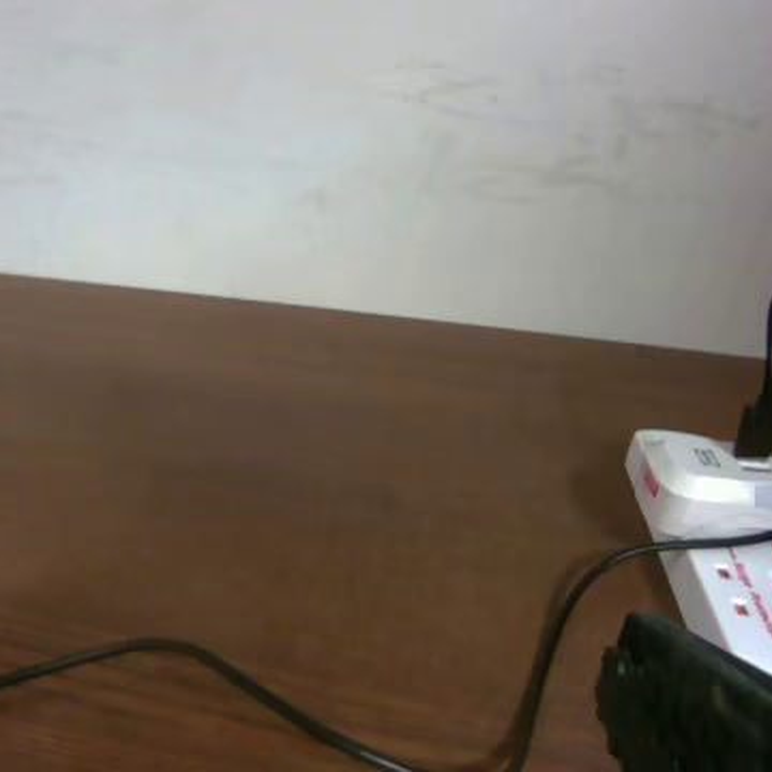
You're trying to reach the white adapter seen at <760, 603>. Move left or right?
A: left B: right
B
How much more forward travel do the fingers need to be level with the white adapter seen at <760, 603>?
A: 9 cm B: 16 cm
B
